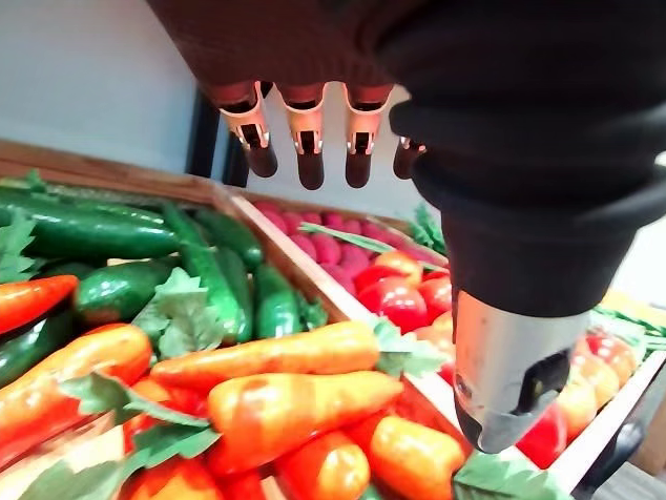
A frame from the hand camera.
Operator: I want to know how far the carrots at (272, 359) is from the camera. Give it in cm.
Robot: About 17.9 cm.
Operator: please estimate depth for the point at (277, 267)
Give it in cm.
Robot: About 34.0 cm.
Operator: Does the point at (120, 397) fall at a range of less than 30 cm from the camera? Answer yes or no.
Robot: Yes.
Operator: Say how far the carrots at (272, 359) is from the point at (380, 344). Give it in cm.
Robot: About 7.7 cm.
